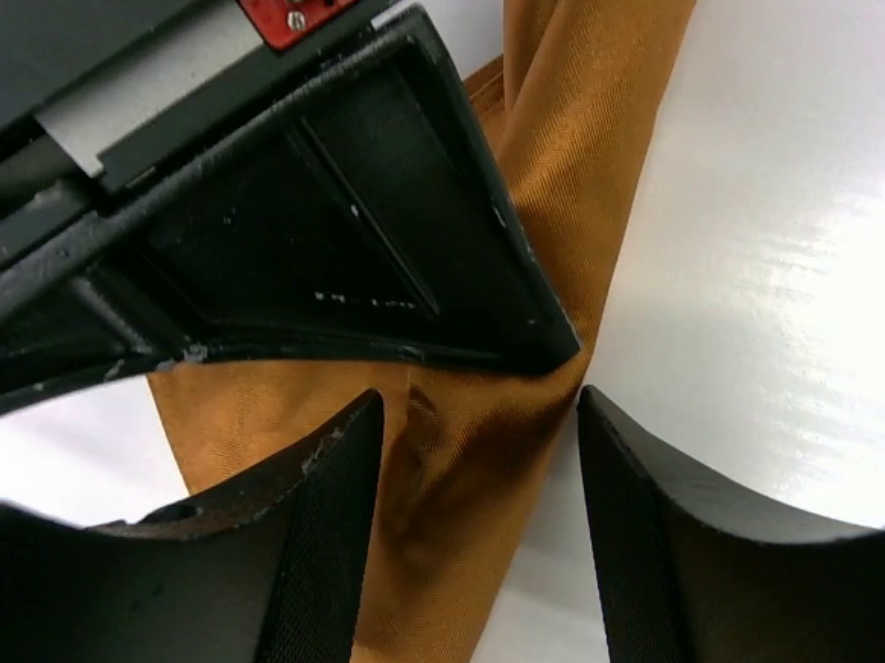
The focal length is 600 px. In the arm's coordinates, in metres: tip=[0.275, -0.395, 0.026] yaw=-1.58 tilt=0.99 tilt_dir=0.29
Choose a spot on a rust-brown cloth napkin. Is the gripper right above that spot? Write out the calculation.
Rust-brown cloth napkin: pixel (593, 26)
Spot straight below the gripper: (476, 401)
Error right in the picture ≈ 0.034 m
Error up in the picture ≈ 0.083 m
Picture right, in the arm's axes = (cos(yaw), sin(yaw)) = (cos(-1.58), sin(-1.58)) = (-0.009, -1.000)
Picture up, in the arm's axes = (-sin(yaw), cos(yaw)) = (1.000, -0.009)
Move = error right · picture right + error up · picture up = 0.034 · (-0.009, -1.000) + 0.083 · (1.000, -0.009) = (0.083, -0.035) m
Target = tip + move = (0.275, -0.395) + (0.083, -0.035) = (0.358, -0.430) m
Distance to move = √(0.083² + (-0.035)²) = 0.090 m
Lined up (within 0.02 m)? 0.090 ≥ 0.02, so no
